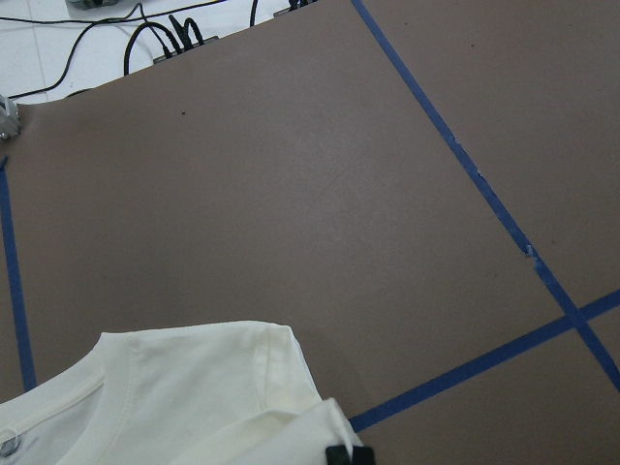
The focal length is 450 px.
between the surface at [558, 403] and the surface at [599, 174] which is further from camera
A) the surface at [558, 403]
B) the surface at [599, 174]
B
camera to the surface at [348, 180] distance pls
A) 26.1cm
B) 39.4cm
B
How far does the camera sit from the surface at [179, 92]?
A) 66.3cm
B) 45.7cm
B
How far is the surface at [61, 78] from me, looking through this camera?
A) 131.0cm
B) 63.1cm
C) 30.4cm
B
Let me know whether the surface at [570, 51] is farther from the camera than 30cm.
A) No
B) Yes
B
